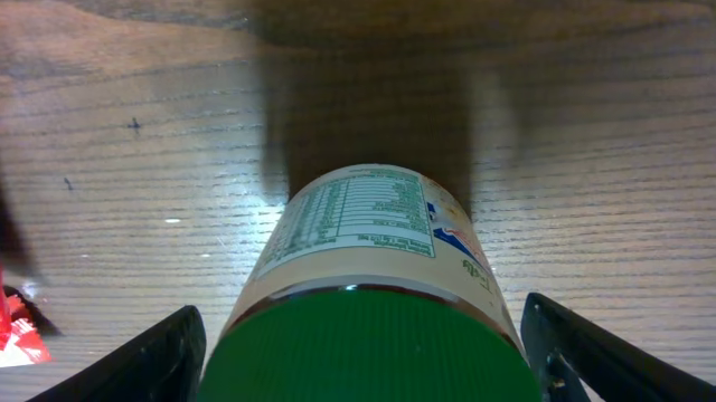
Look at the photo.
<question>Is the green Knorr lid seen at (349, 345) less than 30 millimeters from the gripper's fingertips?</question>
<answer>No</answer>
